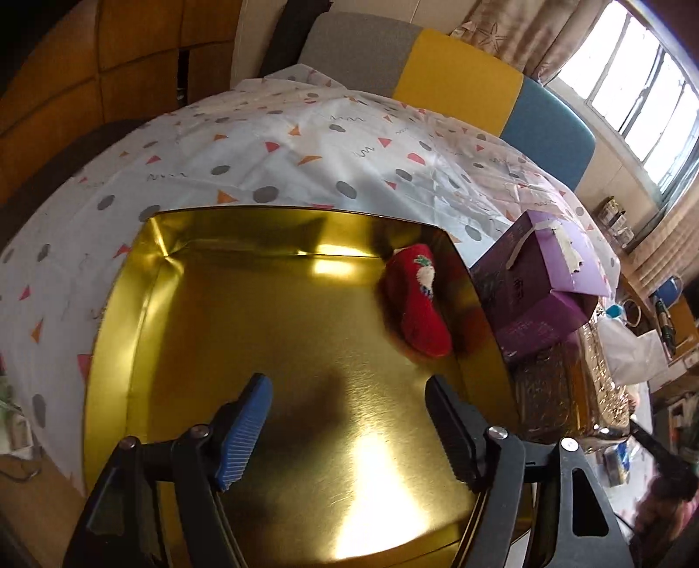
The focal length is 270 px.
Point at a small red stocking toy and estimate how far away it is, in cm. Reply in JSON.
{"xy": [417, 302], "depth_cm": 21.1}
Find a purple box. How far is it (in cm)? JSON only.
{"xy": [538, 289], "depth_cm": 15.3}
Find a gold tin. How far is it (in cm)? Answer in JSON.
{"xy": [131, 306], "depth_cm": 15.8}
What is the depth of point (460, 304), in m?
0.226
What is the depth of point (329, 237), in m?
0.242
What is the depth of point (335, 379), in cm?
19.4
